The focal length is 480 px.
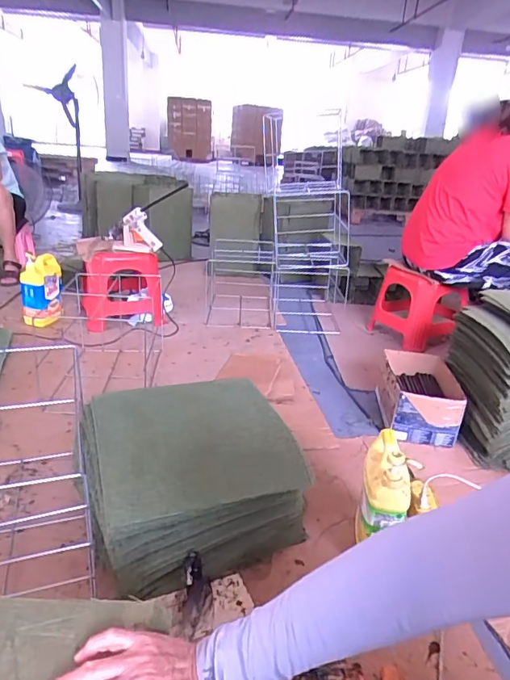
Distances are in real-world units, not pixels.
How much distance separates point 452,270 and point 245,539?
3.920ft

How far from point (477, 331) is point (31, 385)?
3.986ft

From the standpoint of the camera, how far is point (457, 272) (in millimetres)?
1628

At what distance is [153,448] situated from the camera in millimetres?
805

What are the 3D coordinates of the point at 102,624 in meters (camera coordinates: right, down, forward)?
(-0.142, 0.265, 0.446)

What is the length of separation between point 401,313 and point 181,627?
62.06 inches

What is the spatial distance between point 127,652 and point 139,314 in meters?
1.454

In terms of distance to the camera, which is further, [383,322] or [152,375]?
[383,322]

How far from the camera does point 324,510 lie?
3.240 ft

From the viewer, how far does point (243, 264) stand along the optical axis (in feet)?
6.563

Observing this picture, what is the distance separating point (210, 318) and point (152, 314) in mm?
249

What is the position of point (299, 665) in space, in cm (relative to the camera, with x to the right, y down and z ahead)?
(3.8, 27.6, 40.7)

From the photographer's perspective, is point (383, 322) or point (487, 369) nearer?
point (487, 369)

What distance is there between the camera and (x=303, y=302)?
215.0 centimetres

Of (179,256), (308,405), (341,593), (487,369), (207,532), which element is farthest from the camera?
(179,256)

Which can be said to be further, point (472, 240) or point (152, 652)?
point (472, 240)

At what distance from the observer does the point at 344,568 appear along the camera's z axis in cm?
40.3

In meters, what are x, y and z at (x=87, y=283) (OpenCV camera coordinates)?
(-0.595, -0.199, 1.703)

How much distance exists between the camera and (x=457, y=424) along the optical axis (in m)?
1.202

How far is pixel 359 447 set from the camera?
1.183 meters

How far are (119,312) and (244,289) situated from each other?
648 mm

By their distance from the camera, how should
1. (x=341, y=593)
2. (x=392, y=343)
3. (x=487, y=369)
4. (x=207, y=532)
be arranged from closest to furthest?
1. (x=341, y=593)
2. (x=207, y=532)
3. (x=487, y=369)
4. (x=392, y=343)

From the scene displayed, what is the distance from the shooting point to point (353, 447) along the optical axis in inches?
46.76
